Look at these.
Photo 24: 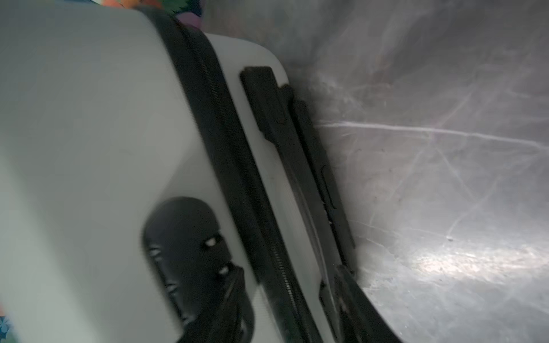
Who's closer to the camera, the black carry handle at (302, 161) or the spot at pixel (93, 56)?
That's the spot at pixel (93, 56).
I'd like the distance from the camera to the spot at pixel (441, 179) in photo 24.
I'd estimate 13.7 cm.
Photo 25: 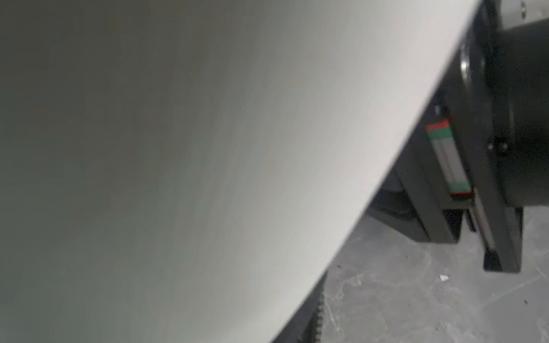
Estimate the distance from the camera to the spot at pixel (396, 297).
Its depth is about 21.7 cm.
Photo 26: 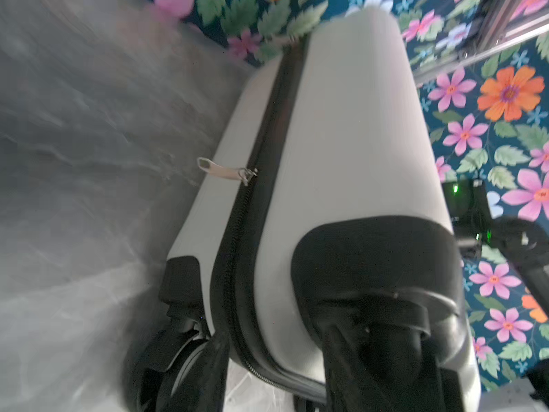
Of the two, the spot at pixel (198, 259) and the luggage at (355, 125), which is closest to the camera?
Looks like the luggage at (355, 125).
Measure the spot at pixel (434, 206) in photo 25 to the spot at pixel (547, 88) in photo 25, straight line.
Estimated: 5.1 cm.
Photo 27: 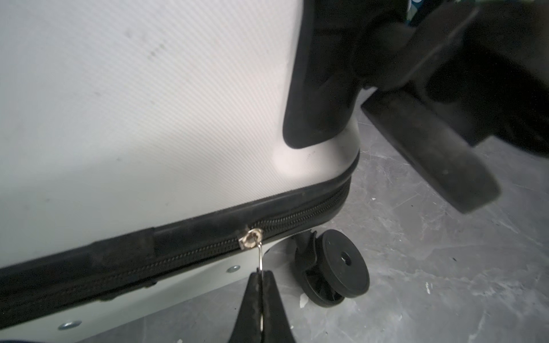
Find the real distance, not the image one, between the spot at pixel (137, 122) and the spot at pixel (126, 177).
Close to 1.9 cm.
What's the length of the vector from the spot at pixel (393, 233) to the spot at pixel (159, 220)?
Estimated: 28.9 cm.
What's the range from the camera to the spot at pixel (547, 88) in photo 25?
The spot at pixel (547, 88) in photo 25 sits about 10.3 cm away.
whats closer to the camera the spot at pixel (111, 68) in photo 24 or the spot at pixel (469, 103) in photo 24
It's the spot at pixel (111, 68) in photo 24.
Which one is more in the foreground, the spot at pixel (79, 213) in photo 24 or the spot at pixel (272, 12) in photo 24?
The spot at pixel (79, 213) in photo 24, by the look of it.
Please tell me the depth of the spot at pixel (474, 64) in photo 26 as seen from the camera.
About 57.1 cm from the camera.
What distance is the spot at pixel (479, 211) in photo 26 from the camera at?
Depth: 37.4 cm.
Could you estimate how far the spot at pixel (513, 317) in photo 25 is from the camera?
Close to 22.3 cm.
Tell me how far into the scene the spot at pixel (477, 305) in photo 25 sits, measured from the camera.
Depth: 22.4 cm.
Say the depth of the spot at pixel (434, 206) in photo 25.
13.6 cm.
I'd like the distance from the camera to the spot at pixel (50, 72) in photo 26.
17.3 cm from the camera.
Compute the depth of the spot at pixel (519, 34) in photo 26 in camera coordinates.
50.8 cm, roughly.
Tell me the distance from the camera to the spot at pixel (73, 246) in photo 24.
7.0 cm.
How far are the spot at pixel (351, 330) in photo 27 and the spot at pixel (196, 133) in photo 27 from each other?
Roughly 22.5 cm in a straight line.
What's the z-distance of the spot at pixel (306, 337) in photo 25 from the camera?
The depth is 9.9 cm.
